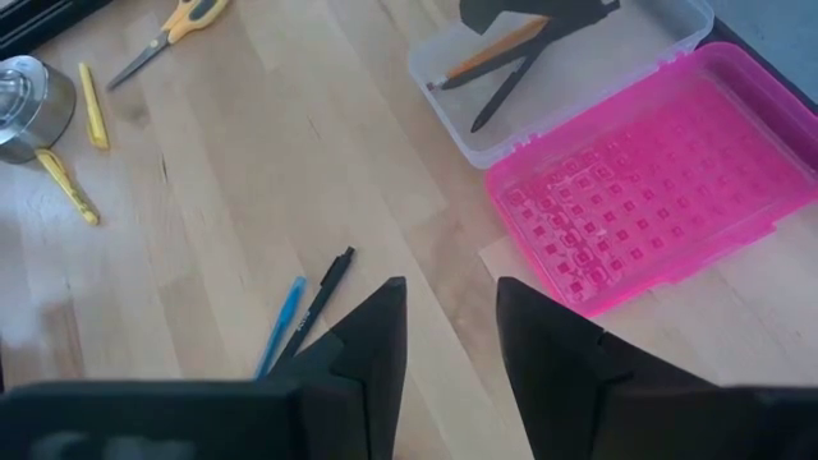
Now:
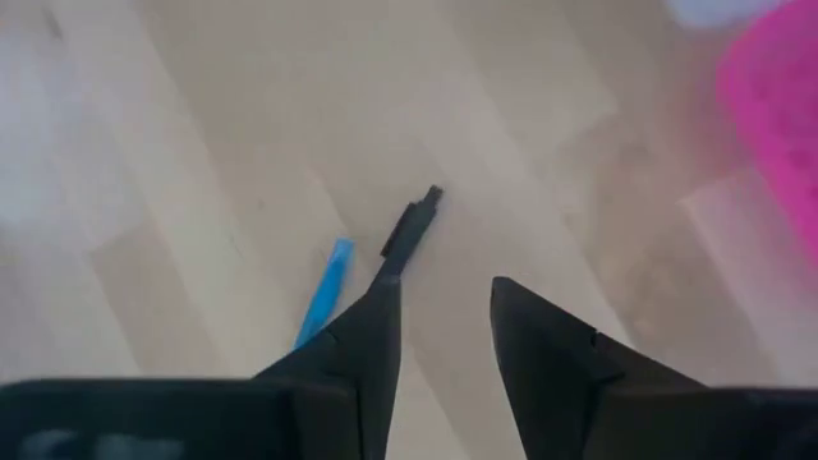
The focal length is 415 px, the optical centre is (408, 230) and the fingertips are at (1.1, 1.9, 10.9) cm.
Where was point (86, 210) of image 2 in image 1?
[162, 262]
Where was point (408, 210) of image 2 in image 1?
[335, 260]
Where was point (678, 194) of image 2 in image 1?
[476, 249]
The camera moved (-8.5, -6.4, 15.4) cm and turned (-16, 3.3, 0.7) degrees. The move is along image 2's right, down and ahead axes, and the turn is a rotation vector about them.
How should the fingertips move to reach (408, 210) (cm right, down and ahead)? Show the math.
Match in image 1: (335, 260)
Lens distortion: small
Without the rotation = (335, 260) rotated by (16, -3.3, -0.7) degrees = (308, 144)
Shift in x = 308 - 408 = -100 px
Pixels from centre = 308 - 408 = -100 px
Depth = (focal length * move right - pixels from centre * move ahead) / shift = (415 * (-8.5) - (-100) * 15.4) / (-100) = (-3527.5 - (-1540)) / (-100) = -1987.5 / (-100) = 19.9 cm
Right of the camera = (x - centre x) * depth / focal length = (408 - 408) * 19.9 / 415 = 0.0 cm
Down from the camera = (y - centre y) * depth / focal length = (210 - 230) * 19.9 / 415 = -1.0 cm
Offset = (right, down, depth) - fingertips = (0.0, -1.0, 19.9) - (1.1, 1.9, 10.9) = (-1.1, -2.9, 9.0) cm
Would the fingertips close on that exact spot? no
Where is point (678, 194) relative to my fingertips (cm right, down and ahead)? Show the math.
Match in image 1: (476, 249)
Lens distortion: small
Without the rotation = (476, 249) rotated by (16, -3.3, -0.7) degrees = (453, 131)
Shift in x = 453 - 678 = -225 px
Pixels from centre = 453 - 408 = 45 px
Depth = (focal length * move right - pixels from centre * move ahead) / shift = (415 * (-8.5) - 45 * 15.4) / (-225) = (-3527.5 - 693) / (-225) = -4220.5 / (-225) = 18.8 cm
Right of the camera ~ 12.4 cm
Down from the camera ~ -1.6 cm
Offset = (right, down, depth) - fingertips = (12.4, -1.6, 18.8) - (1.1, 1.9, 10.9) = (11.3, -3.5, 7.9) cm
Would the fingertips close on that exact spot? no
